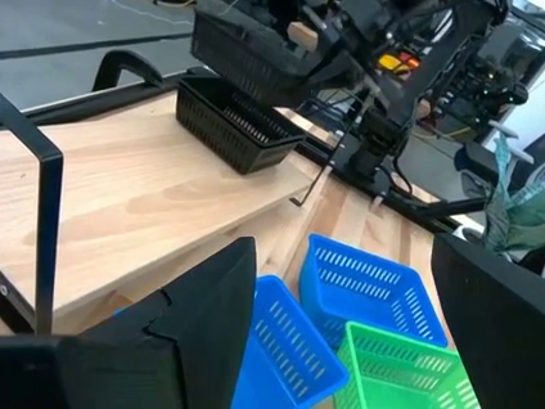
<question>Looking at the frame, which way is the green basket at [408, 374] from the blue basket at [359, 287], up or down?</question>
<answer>down</answer>
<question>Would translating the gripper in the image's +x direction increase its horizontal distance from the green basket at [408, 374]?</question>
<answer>No</answer>
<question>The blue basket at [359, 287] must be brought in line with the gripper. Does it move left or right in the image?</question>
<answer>left</answer>
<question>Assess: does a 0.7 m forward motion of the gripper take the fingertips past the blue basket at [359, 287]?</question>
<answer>Yes</answer>
